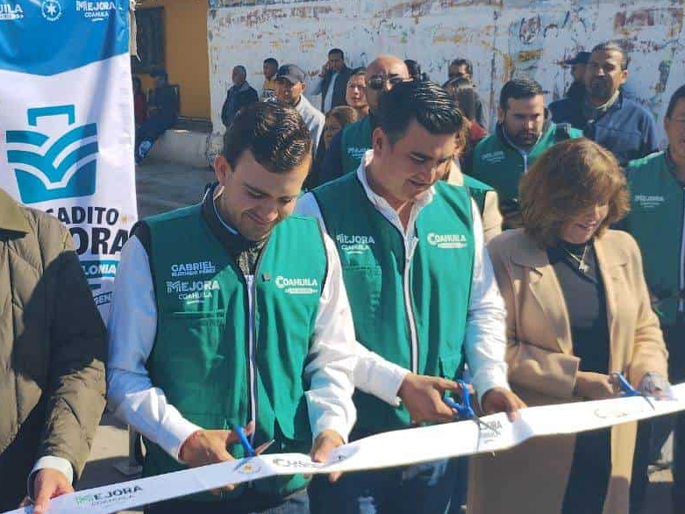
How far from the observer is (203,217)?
101 inches

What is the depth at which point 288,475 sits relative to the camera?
253 centimetres

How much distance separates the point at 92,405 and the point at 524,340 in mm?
1517

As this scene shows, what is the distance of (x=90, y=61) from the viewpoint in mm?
4151

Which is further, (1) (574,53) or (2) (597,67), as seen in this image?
(1) (574,53)

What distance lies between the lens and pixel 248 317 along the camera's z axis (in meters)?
2.51

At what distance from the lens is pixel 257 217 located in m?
2.48

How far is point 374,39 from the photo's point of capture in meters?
13.8

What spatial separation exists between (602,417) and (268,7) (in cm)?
1347

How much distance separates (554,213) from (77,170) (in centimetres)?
216

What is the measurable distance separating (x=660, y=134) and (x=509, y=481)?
7.83 meters

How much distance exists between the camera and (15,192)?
13.2 feet

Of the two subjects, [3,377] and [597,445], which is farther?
[597,445]

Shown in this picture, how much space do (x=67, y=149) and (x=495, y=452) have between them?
7.56 feet

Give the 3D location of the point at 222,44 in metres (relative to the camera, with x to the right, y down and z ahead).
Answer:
(-2.17, -3.84, 16.49)

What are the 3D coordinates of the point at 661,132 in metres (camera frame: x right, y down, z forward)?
(3.49, -1.36, 10.22)

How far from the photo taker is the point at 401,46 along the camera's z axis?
13.3 metres

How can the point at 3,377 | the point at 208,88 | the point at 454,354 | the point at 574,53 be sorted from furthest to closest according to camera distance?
the point at 208,88, the point at 574,53, the point at 454,354, the point at 3,377

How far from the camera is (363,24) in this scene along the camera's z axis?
13.9 m

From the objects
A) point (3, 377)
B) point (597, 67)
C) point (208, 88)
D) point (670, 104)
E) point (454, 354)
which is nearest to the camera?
point (3, 377)

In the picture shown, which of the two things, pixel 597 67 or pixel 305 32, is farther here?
pixel 305 32

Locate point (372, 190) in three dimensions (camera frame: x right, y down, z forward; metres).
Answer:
(0.10, -0.22, 3.03)

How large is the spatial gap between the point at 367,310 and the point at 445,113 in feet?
2.20
